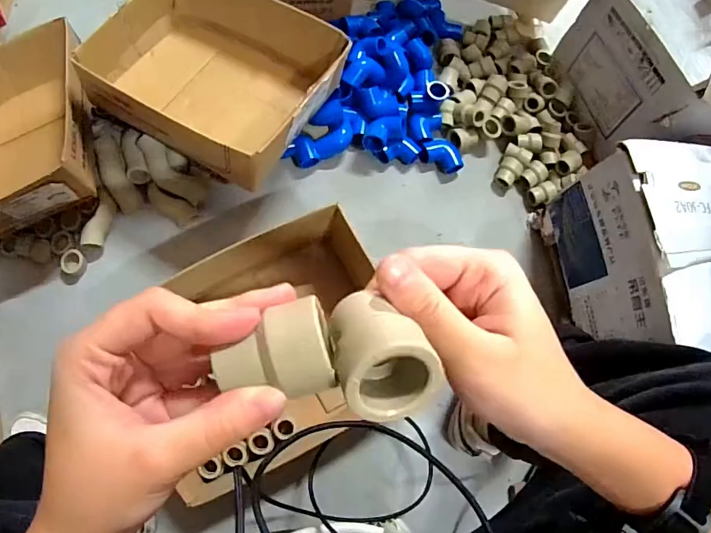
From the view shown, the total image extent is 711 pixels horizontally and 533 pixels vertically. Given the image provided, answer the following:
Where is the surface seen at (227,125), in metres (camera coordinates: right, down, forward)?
(-0.154, -0.177, 0.571)

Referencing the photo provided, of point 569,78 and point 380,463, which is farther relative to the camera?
point 569,78

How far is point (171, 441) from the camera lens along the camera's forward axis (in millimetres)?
141

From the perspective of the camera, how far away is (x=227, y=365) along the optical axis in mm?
158

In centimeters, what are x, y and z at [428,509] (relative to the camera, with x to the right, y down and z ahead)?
(10.3, 32.7, 59.8)

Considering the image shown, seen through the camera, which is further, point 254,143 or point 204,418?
point 254,143

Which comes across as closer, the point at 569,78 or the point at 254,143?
the point at 254,143

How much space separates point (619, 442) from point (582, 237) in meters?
0.49

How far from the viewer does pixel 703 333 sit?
45.7 centimetres

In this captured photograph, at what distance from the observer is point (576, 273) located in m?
0.62

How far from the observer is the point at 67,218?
57.3 cm

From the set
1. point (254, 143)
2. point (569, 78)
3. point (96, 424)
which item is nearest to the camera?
point (96, 424)

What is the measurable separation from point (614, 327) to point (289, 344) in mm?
540

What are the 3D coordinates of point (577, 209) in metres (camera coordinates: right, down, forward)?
(0.296, -0.084, 0.605)

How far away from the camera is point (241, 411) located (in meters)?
0.15

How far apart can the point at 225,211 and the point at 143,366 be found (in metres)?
0.47

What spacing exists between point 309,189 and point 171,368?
50.3cm

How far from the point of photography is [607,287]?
0.57 m

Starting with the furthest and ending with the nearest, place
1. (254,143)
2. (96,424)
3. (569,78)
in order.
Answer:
1. (569,78)
2. (254,143)
3. (96,424)

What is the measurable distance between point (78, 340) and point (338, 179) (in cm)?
55.3

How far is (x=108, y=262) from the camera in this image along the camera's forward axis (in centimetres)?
60.0

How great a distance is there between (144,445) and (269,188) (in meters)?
0.54

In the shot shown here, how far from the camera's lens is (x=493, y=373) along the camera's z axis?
0.17m
